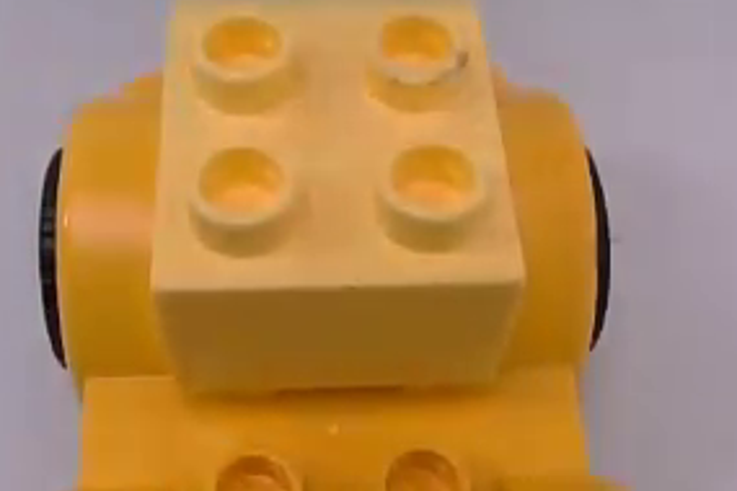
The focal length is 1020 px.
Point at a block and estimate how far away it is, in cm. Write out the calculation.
Pixel: (332, 210)
Edges: (156, 193), (510, 193)
Apparent size = 510 - 156 = 354 px
Real size ≈ 3.1 cm
Depth = focal length · real size / apparent size = 1020 · 3.1 / 354 = 8.9 cm
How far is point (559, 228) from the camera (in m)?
0.104
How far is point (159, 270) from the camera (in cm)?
8.5
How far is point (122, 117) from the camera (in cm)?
10.8
